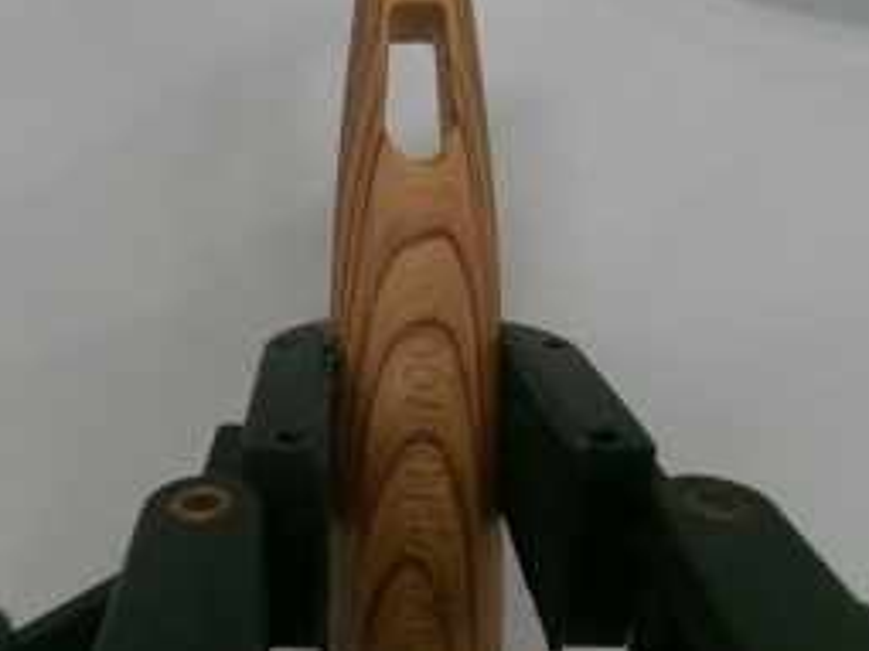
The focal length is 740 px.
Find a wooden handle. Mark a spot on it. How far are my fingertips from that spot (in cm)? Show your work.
Where the fingertips would meet: at (400, 393), depth ~ 11.4 cm
Wooden handle: at (414, 260), depth ~ 9.7 cm
Forward = object depth - fingertip depth = 9.7 - 11.4 = -1.7 cm
Right of the fingertips ~ 0.0 cm
Down from the fingertips ~ -1.8 cm
Straight-line distance = sqrt(forward**2 + right**2 + down**2) = sqrt((-1.7)**2 + 0.0**2 + (-1.8)**2) = 2.5 cm
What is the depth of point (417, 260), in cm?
9.7
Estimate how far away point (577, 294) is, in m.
0.14
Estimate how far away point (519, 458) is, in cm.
9.0
